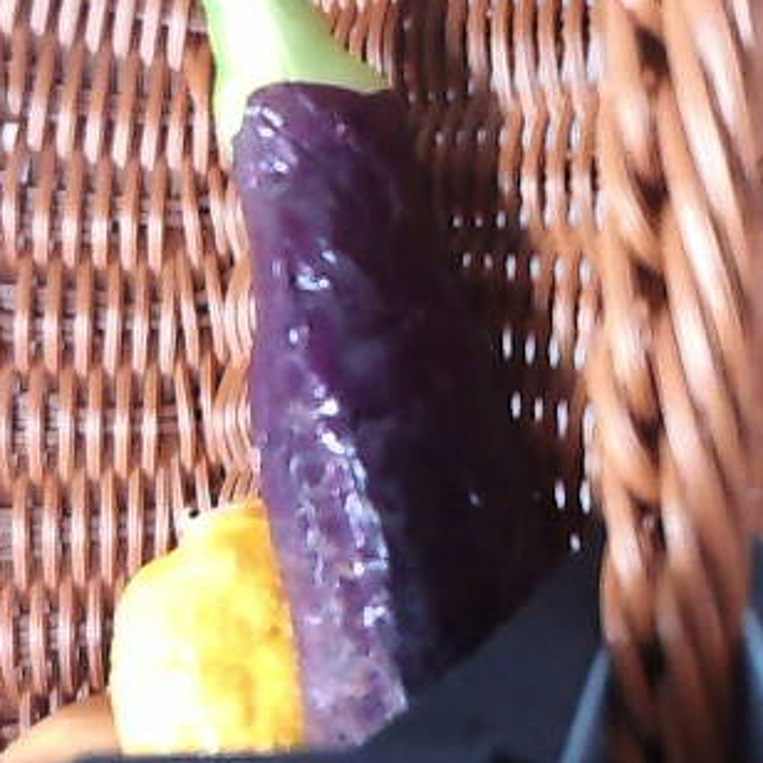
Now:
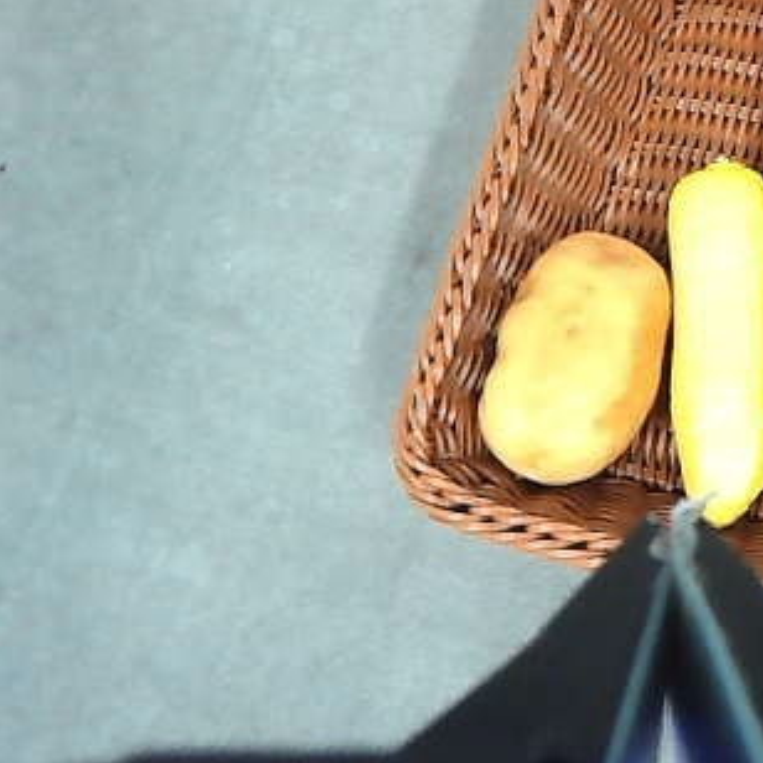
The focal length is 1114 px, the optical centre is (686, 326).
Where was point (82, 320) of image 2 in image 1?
hidden
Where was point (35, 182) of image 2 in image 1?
hidden
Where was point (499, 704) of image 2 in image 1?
on the gripper
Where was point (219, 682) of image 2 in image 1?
out of view
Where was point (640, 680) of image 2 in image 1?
on the gripper
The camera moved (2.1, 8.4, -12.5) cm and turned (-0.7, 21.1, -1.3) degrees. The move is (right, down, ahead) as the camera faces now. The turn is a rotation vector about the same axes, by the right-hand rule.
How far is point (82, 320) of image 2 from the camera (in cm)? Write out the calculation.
Match in image 1: hidden, so can't triangulate
Estimated depth ≈ 46.6 cm
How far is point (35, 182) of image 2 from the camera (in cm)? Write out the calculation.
Match in image 1: hidden, so can't triangulate
Estimated depth ≈ 48.1 cm
